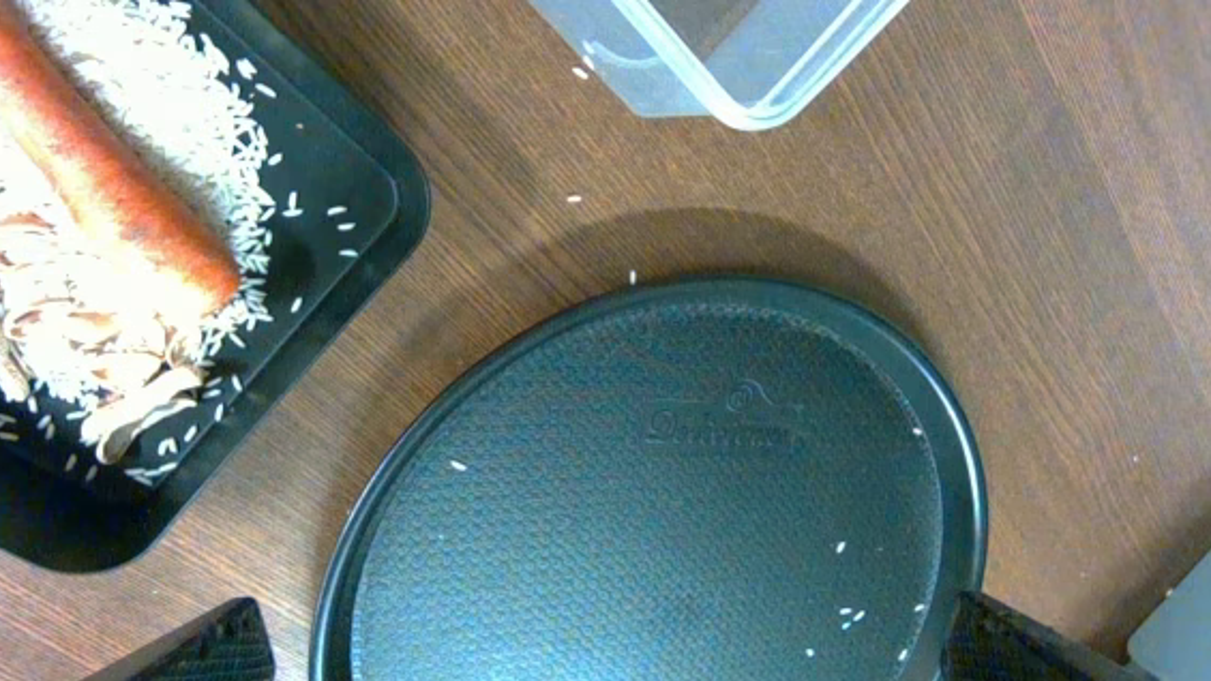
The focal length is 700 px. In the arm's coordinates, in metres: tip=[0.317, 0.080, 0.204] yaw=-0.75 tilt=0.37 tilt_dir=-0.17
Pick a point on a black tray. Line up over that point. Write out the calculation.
Black tray: pixel (76, 525)
Spot straight below the gripper: (452, 343)
Gap right in the picture ≈ -0.144 m
Gap up in the picture ≈ -0.060 m
Picture right, in the arm's axes = (cos(yaw), sin(yaw)) = (cos(-0.75), sin(-0.75)) = (0.732, -0.682)
Picture up, in the arm's axes = (-sin(yaw), cos(yaw)) = (0.682, 0.732)
Move = gap right × picture right + gap up × picture up = -0.144 × (0.732, -0.682) + (-0.060) × (0.682, 0.732) = (-0.146, 0.054) m
New position = tip + move = (0.317, 0.080) + (-0.146, 0.054) = (0.171, 0.134) m
Distance to move = √((-0.146)² + 0.054²) = 0.156 m
Lined up before moving (within 0.02 m)? 0.156 ≥ 0.02, so no
